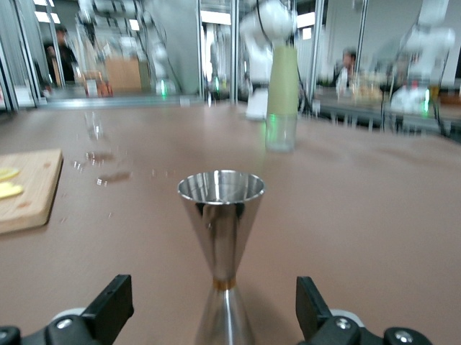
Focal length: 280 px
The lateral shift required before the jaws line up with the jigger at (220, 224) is 3 mm right.
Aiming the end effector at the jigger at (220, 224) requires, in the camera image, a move up.
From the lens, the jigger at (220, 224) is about 166 mm away.
